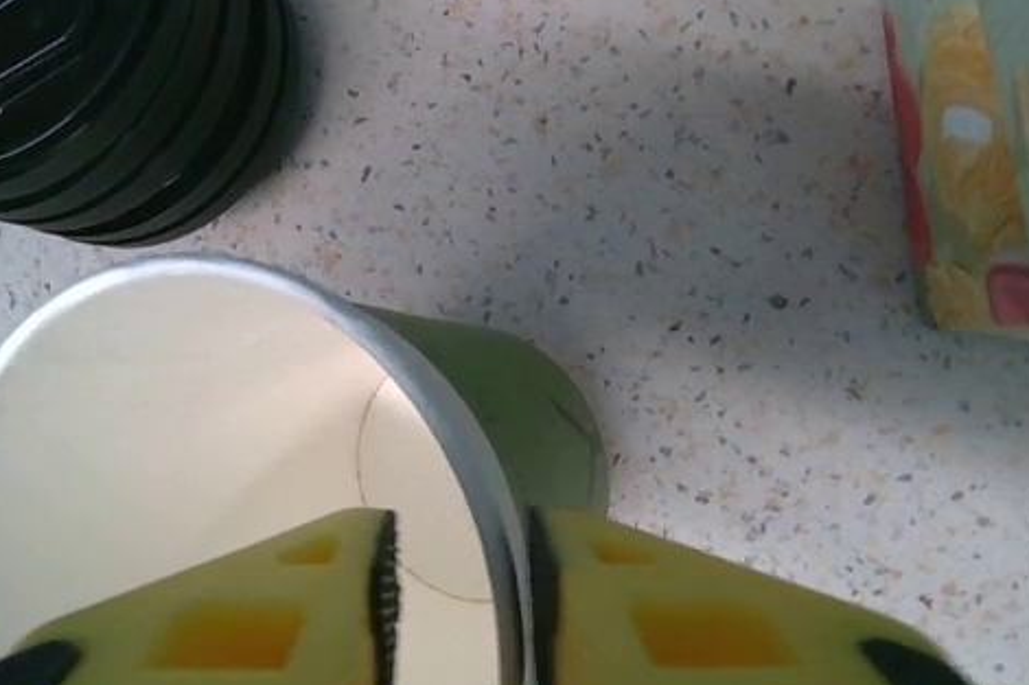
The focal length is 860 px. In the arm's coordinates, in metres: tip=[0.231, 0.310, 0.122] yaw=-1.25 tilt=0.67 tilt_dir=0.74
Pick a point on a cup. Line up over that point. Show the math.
Cup: at (180, 410)
Going straight down, the gripper lands at: (605, 450)
Gap right in the image ≈ -0.056 m
Gap up in the image ≈ 0.013 m
Image right, in the arm's axes = (cos(yaw), sin(yaw)) = (cos(-1.25), sin(-1.25)) = (0.315, -0.949)
Image up, in the arm's axes = (-sin(yaw), cos(yaw)) = (0.949, 0.315)
Move = gap right × image right + gap up × image up = -0.056 × (0.315, -0.949) + 0.013 × (0.949, 0.315) = (-0.005, 0.057) m
New position = tip + move = (0.231, 0.310) + (-0.005, 0.057) = (0.226, 0.367) m
Length of the move = √((-0.005)² + 0.057²) = 0.057 m
Already lined up (within 0.02 m)? 0.057 ≥ 0.02, so no
